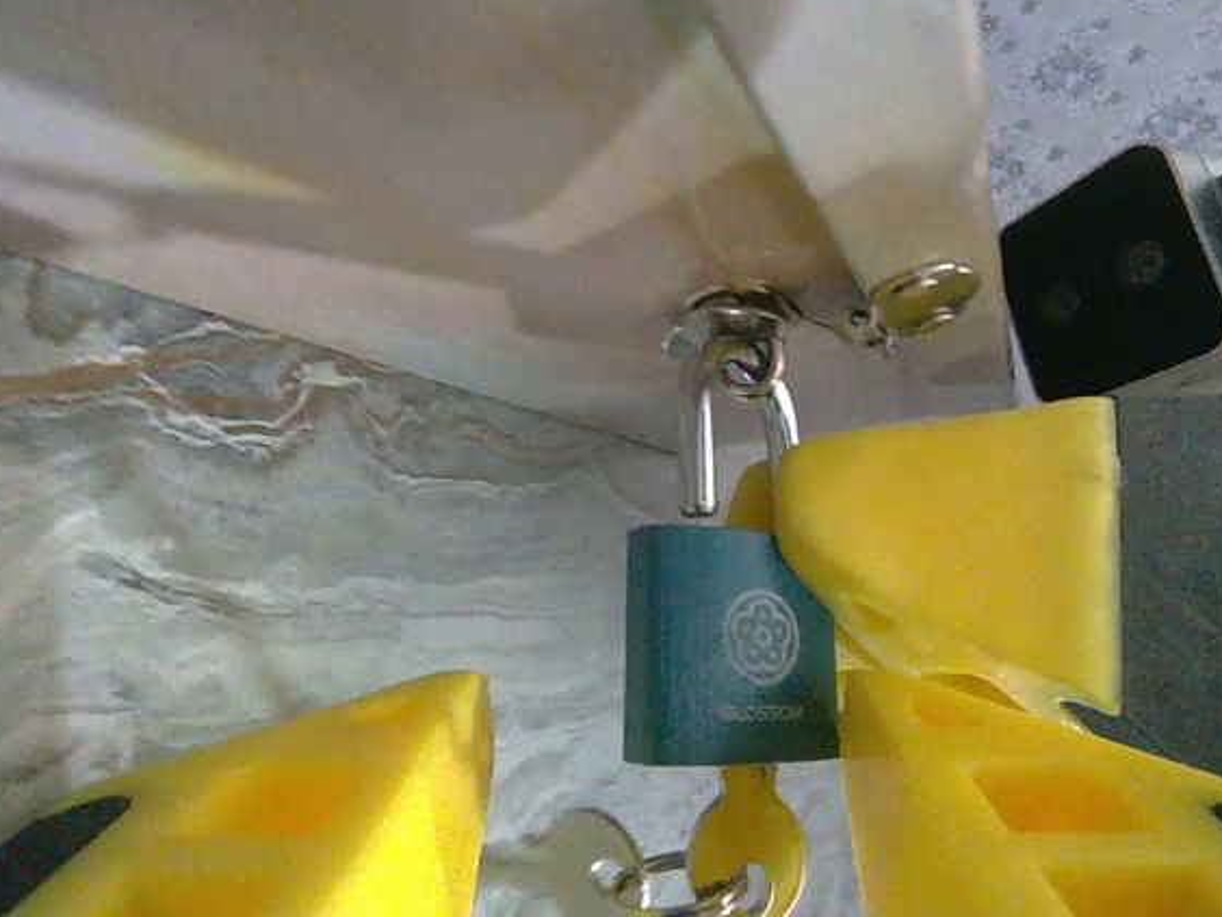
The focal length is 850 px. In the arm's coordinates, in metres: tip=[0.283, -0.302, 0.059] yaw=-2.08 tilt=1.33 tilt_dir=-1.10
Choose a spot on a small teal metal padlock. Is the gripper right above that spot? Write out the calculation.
Small teal metal padlock: at (731, 640)
Where the gripper would land: (666, 718)
Offset right in the image ~ -0.002 m
Offset up in the image ~ 0.007 m
Image right, in the arm's axes = (cos(yaw), sin(yaw)) = (cos(-2.08), sin(-2.08)) = (-0.487, -0.873)
Image up, in the arm's axes = (-sin(yaw), cos(yaw)) = (0.873, -0.487)
Move = offset right * image right + offset up * image up = -0.002 * (-0.487, -0.873) + 0.007 * (0.873, -0.487) = (0.007, -0.002) m
Target = tip + move = (0.283, -0.302) + (0.007, -0.002) = (0.290, -0.304) m
Length of the move = sqrt(0.007**2 + (-0.002)**2) = 0.007 m
Lined up (within 0.02 m)? 0.007 < 0.02, so yes
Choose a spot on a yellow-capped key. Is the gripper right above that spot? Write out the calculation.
Yellow-capped key: at (735, 844)
Where the gripper would land: (666, 718)
Offset right in the image ~ 0.012 m
Offset up in the image ~ -0.013 m
Image right, in the arm's axes = (cos(yaw), sin(yaw)) = (cos(-2.08), sin(-2.08)) = (-0.487, -0.873)
Image up, in the arm's axes = (-sin(yaw), cos(yaw)) = (0.873, -0.487)
Move = offset right * image right + offset up * image up = 0.012 * (-0.487, -0.873) + (-0.013) * (0.873, -0.487) = (-0.017, -0.004) m
Target = tip + move = (0.283, -0.302) + (-0.017, -0.004) = (0.266, -0.306) m
Length of the move = sqrt((-0.017)**2 + (-0.004)**2) = 0.017 m
Lined up (within 0.02 m)? 0.017 < 0.02, so yes
